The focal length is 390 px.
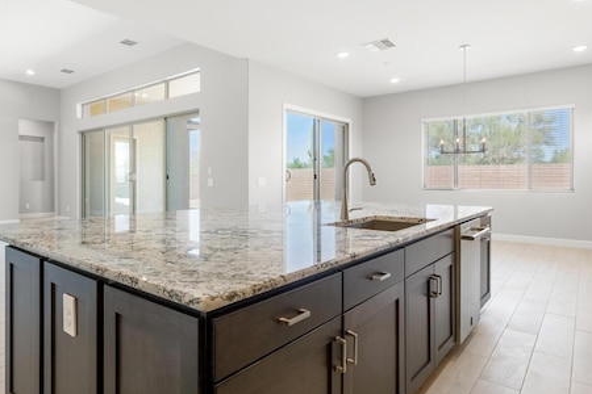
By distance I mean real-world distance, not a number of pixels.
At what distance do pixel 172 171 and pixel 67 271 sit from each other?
541 centimetres

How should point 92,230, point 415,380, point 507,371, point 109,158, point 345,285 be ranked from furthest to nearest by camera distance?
point 109,158 > point 507,371 > point 415,380 > point 92,230 > point 345,285

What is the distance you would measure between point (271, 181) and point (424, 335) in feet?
13.5

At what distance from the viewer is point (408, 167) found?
794cm

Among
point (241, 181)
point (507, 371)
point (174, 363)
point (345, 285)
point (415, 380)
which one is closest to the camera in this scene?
point (174, 363)

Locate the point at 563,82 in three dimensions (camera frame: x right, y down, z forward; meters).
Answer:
(4.09, -1.80, 6.47)

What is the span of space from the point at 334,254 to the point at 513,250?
5769 mm

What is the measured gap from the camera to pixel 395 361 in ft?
5.39

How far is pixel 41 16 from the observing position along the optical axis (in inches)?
179

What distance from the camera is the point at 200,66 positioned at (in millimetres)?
5704

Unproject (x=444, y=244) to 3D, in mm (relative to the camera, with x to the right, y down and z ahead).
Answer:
(773, 252, 2178)

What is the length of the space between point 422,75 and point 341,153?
6.65 ft

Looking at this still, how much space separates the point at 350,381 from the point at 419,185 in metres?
6.95

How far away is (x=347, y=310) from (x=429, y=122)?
7.16m

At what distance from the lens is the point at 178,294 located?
0.78 meters

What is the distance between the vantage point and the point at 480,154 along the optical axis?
729 cm

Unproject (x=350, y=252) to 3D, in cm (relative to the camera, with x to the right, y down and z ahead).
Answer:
(16, 17, 123)

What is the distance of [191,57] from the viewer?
580cm

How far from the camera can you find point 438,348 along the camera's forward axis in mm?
2137

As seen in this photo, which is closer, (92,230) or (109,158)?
(92,230)

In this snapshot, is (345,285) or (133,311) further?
(345,285)

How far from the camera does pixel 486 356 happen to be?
2.53 metres

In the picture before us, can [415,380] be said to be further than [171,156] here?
No
